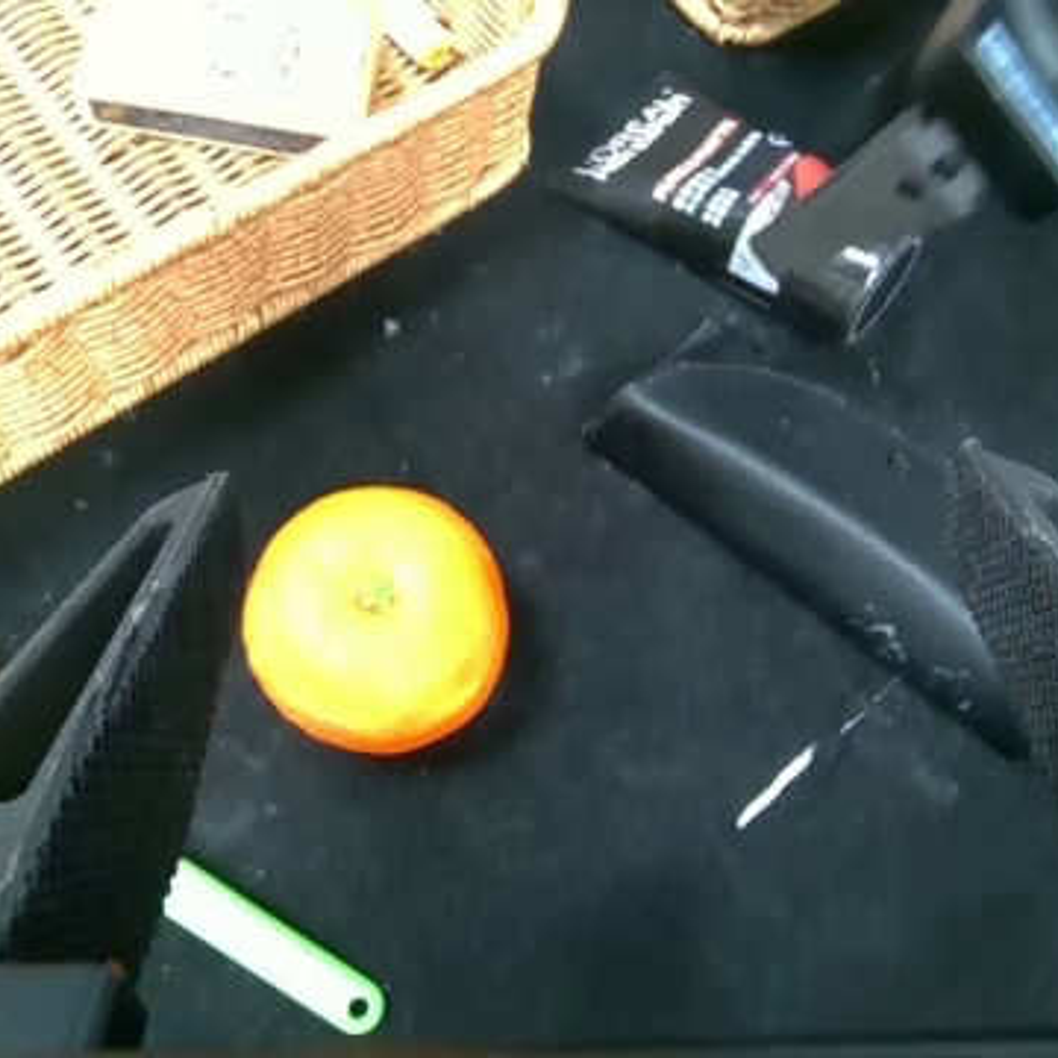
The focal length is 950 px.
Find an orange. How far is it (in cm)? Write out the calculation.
Location: (374, 618)
Opposite edges: (374, 489), (374, 753)
Size in the image = 753 - 489 = 264 px
True size: about 7.1 cm
Distance = focal length * true size / size in the image = 950 * 7.1 / 264 = 25.5 cm
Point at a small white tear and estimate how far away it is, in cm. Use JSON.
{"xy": [800, 765], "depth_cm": 30.1}
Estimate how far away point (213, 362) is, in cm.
32.0
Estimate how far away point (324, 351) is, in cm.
32.7
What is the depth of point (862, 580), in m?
0.292
